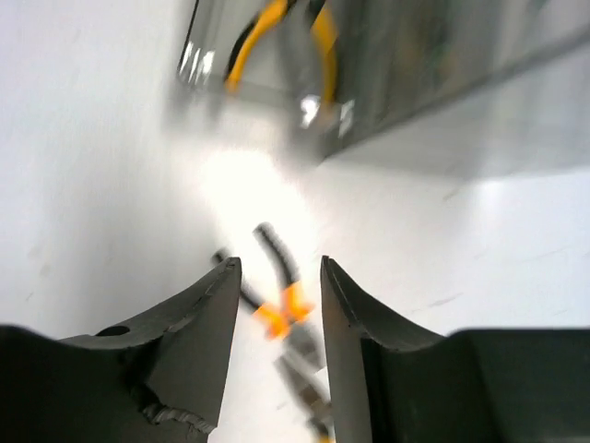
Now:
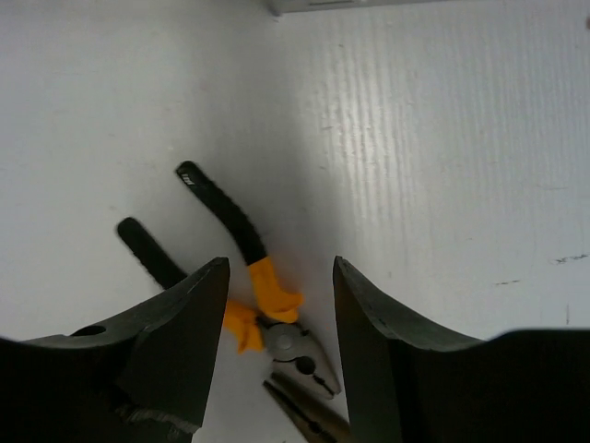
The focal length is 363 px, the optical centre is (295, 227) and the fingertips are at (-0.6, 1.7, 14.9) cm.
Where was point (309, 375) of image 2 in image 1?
[308, 354]
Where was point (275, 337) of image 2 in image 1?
[292, 329]
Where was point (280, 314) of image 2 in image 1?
[300, 315]
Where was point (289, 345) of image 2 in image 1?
[299, 334]
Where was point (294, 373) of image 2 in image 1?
[300, 352]
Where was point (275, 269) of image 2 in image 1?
[303, 288]
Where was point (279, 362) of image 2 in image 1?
[291, 346]
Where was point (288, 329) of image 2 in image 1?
[301, 324]
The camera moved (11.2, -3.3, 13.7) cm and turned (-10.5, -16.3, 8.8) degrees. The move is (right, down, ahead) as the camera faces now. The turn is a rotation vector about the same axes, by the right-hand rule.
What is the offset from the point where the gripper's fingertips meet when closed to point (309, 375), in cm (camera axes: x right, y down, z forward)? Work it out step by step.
Match in image 1: (308, 354)
Lens distortion: small
With the camera's turn undone = (308, 354) rotated by (10.5, 16.3, -8.8) degrees = (427, 277)
Disparity in x = 427 − 309 = 118 px
Pixels from centre = 427 − 295 = 132 px
Depth = (focal length × move right − pixels from centre × move ahead) / disparity = (363 × 11.2 − 132 × 13.7) / 118 = (4065.6 − 1808.4) / 118 = 2257.2 / 118 = 19.1 cm
Right of the camera = (x − centre x) × depth / focal length = (309 − 295) × 19.1 / 363 = 0.7 cm
Down from the camera = (y − centre y) × depth / focal length = (375 − 227) × 19.1 / 363 = 7.8 cm
From the fingertips = (right, down, depth) − fingertips = (0.7, 7.8, 19.1) − (-0.6, 1.7, 14.9) = (1.3, 6.1, 4.2) cm
Is that point where the fingertips would close? no
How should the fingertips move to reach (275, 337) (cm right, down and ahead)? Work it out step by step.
Match in image 1: (292, 329)
Lens distortion: small
With the camera's turn undone = (292, 329) rotated by (10.5, 16.3, -8.8) degrees = (407, 254)
Disparity in x = 407 − 275 = 132 px
Pixels from centre = 407 − 295 = 112 px
Depth = (focal length × move right − pixels from centre × move ahead) / disparity = (363 × 11.2 − 112 × 13.7) / 132 = (4065.6 − 1534.4) / 132 = 2531.2 / 132 = 19.2 cm
Right of the camera = (x − centre x) × depth / focal length = (275 − 295) × 19.2 / 363 = -1.1 cm
Down from the camera = (y − centre y) × depth / focal length = (337 − 227) × 19.2 / 363 = 5.8 cm
From the fingertips = (right, down, depth) − fingertips = (-1.1, 5.8, 19.2) − (-0.6, 1.7, 14.9) = (-0.5, 4.1, 4.3) cm
Is that point where the fingertips would close? no
